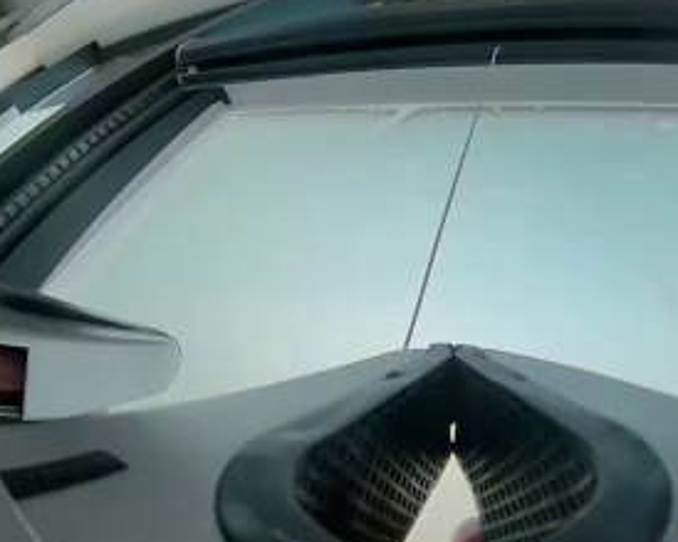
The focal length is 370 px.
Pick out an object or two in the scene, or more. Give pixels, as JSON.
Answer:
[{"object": "cord", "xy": [441, 226]}]

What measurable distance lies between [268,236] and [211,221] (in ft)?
0.240

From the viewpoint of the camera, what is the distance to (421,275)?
234mm

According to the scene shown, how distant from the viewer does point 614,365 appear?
0.507 feet

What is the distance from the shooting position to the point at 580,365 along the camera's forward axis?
163mm

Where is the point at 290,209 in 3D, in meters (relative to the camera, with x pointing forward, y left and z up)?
(0.324, 0.042, 0.051)

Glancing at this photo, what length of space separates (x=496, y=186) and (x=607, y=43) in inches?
6.09

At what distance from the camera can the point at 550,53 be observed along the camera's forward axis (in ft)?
0.756

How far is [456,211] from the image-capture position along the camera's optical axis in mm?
258

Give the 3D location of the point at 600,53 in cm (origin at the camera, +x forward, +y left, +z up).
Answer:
(21.0, -20.1, 16.7)

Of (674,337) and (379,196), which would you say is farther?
(379,196)

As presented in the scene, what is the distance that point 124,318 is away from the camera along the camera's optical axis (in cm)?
30.1

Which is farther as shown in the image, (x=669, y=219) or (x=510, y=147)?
(x=510, y=147)

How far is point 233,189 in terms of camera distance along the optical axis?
374mm

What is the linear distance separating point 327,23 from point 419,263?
27.6cm

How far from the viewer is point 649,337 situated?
0.153 meters

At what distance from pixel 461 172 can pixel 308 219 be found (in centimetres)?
13.1

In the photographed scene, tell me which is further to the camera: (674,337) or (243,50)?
(243,50)
